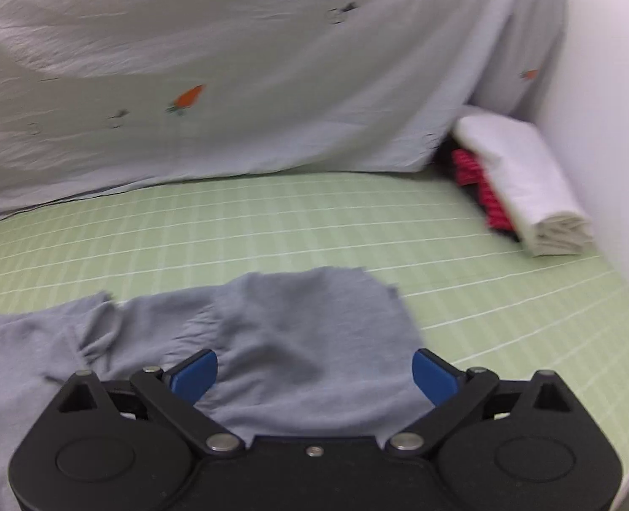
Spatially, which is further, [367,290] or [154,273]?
[154,273]

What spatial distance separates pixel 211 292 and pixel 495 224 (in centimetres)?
42.9

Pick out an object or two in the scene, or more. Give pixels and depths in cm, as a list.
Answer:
- folded white cloth (526, 184): 38.5 cm

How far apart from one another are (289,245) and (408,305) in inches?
6.31

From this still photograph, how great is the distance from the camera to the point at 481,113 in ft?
1.699

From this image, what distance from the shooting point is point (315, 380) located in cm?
24.0

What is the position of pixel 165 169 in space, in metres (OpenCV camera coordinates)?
(-0.270, -0.159, 0.511)

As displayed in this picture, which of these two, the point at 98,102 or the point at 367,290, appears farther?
the point at 98,102

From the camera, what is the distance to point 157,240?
382 mm

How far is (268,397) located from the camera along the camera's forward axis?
0.736 feet

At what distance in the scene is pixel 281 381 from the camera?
22.8 cm

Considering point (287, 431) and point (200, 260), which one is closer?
point (287, 431)

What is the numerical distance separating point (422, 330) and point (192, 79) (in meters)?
0.478

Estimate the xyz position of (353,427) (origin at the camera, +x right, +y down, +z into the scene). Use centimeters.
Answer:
(2.6, 11.4, 18.5)

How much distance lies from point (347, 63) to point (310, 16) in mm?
103

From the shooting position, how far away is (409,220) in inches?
18.05

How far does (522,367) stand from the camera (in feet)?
0.850

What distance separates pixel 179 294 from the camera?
28.4 cm
